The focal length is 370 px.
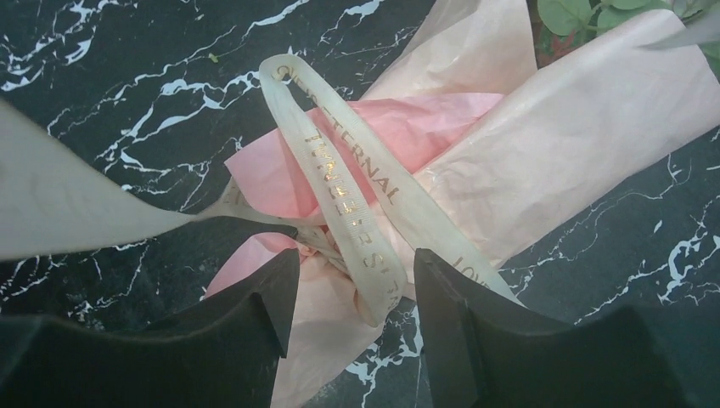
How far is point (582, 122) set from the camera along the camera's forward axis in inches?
7.13

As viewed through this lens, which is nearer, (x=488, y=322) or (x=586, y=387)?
(x=586, y=387)

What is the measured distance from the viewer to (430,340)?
113mm

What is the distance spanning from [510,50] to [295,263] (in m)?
0.169

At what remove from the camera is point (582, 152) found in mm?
186

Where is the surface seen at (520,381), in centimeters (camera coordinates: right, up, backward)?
(2.4, -2.6, -5.6)

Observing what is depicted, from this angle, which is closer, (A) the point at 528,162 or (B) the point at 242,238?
(A) the point at 528,162

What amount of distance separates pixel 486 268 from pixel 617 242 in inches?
4.51

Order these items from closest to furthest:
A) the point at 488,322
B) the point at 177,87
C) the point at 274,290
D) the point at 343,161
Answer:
the point at 488,322 → the point at 274,290 → the point at 343,161 → the point at 177,87

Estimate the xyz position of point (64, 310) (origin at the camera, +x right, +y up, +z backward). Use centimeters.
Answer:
(-20.7, -7.2, -25.3)

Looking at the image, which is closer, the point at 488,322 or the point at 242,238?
the point at 488,322

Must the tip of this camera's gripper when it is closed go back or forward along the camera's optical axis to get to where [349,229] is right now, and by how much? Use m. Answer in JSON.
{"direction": "forward", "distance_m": 0.022}

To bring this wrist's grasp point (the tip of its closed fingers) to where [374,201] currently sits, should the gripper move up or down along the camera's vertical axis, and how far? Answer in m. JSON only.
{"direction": "up", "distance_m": 0.022}

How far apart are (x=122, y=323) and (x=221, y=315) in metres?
0.224

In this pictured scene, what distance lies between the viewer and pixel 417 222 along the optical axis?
0.608 ft

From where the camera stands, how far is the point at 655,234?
24.7 cm

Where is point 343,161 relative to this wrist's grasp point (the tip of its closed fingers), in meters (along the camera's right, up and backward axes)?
(-0.007, 0.041, -0.030)

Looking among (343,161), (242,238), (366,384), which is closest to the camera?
(343,161)

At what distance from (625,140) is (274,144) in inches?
7.03

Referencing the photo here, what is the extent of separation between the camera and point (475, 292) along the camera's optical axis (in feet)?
0.303

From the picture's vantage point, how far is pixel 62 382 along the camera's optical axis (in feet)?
0.117

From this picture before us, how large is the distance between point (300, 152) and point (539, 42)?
178 millimetres

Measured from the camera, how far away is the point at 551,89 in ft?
0.575

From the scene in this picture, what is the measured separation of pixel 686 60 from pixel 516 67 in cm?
7.7

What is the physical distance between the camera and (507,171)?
18.4 centimetres

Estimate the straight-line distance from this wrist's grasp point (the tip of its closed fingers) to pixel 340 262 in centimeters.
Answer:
4.8

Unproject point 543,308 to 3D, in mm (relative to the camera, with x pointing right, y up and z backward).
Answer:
(121, -66, -241)
